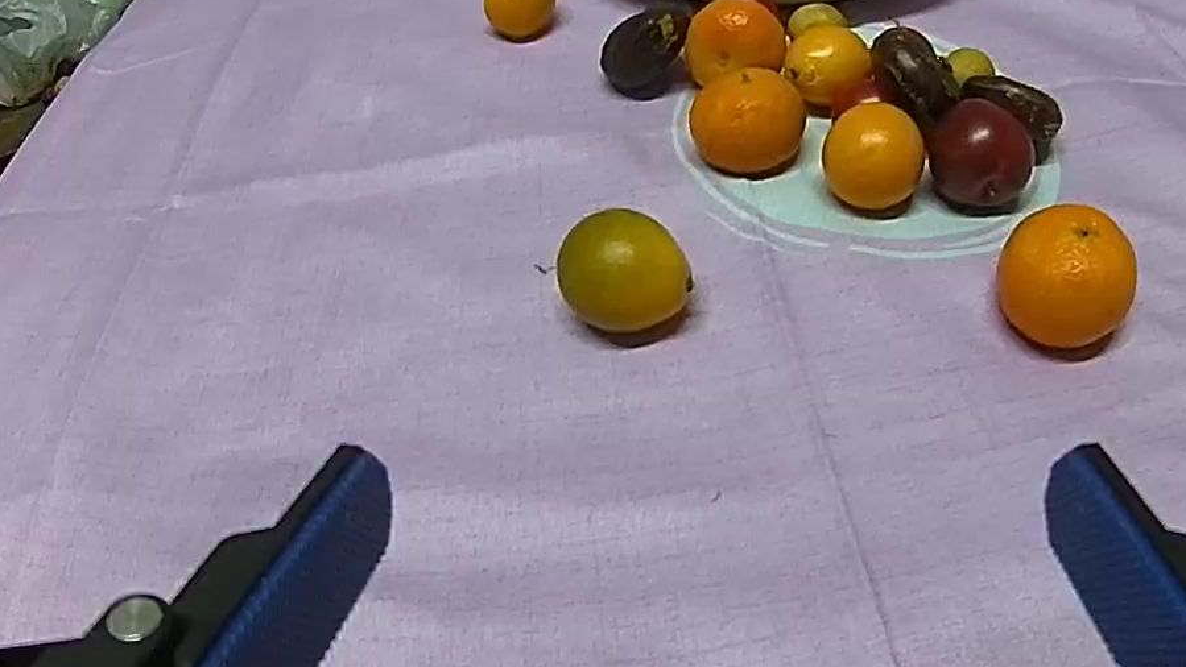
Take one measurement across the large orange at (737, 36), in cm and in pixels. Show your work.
Real size ≈ 4.1 cm
Edge pixels: (685, 47), (781, 27)
Size in pixels = sqrt((781 - 685)^2 + (47 - 27)^2) = 98 px
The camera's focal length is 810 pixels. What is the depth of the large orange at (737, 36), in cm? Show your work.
Depth = focal length * real size / size in pixels = 810 * 4.1 / 98 = 33.9 cm
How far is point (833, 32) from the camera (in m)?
0.331
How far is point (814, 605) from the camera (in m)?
0.180
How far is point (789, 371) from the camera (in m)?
0.240
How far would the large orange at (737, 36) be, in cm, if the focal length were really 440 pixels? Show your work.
Depth = focal length * real size / size in pixels = 440 * 4.1 / 98 = 18.4 cm
